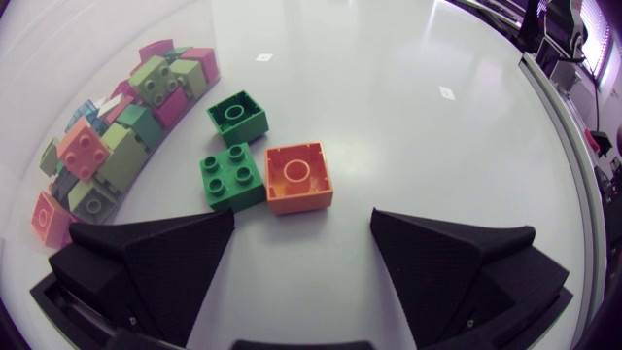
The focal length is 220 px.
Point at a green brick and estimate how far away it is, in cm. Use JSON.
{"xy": [232, 177], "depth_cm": 11.5}
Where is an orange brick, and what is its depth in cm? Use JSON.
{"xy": [298, 177], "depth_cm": 11.9}
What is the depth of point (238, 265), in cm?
10.5
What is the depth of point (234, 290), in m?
0.097
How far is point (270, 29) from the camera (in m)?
0.271
